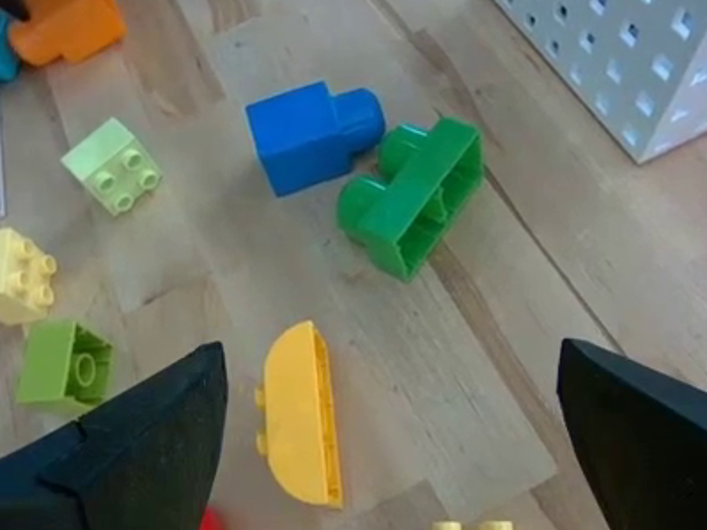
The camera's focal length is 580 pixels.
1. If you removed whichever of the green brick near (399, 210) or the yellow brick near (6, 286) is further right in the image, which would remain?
The yellow brick
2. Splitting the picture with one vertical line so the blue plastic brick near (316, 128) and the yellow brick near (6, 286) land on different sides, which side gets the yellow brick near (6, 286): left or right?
Left
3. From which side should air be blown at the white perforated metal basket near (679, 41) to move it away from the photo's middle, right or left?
Left
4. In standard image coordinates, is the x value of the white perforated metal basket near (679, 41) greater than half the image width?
Yes
